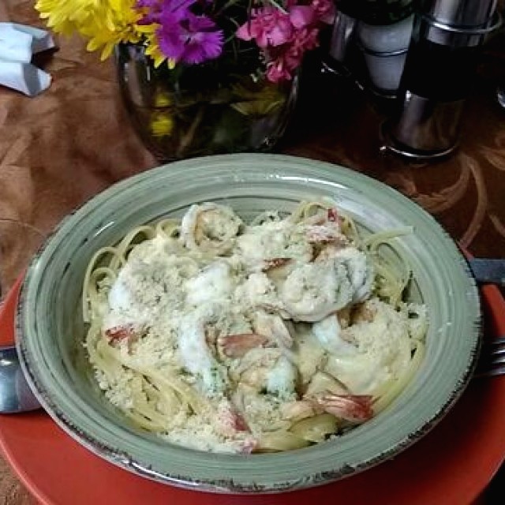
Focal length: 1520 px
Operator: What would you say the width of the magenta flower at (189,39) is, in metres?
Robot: The magenta flower at (189,39): about 0.039 metres.
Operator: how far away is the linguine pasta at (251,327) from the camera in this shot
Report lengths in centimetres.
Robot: Close to 81.3 centimetres.
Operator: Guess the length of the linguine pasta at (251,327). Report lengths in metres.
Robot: Approximately 0.182 metres.
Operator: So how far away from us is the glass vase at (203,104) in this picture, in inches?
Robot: Approximately 38.1 inches.
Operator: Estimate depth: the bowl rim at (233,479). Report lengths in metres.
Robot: 0.727 metres from the camera.
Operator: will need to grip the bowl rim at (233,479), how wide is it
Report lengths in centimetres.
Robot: I'd estimate 23.1 centimetres.
